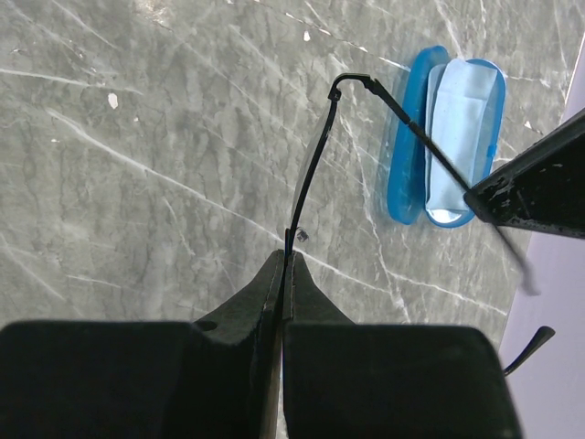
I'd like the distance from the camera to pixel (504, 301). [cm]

54.1

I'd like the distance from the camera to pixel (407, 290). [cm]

39.9

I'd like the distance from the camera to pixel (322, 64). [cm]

27.6

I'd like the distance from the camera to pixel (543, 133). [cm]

49.5

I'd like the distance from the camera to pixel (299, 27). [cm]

25.8

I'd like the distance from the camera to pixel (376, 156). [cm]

32.8

